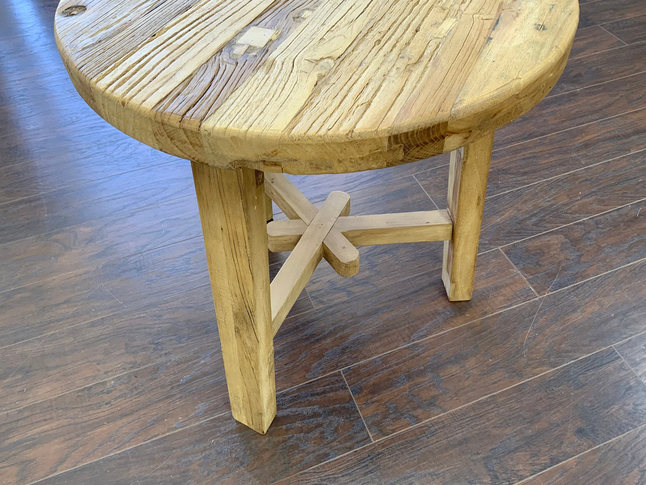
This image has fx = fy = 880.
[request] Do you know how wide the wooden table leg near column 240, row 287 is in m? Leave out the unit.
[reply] 0.08
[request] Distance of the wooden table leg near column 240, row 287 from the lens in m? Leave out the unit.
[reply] 1.21
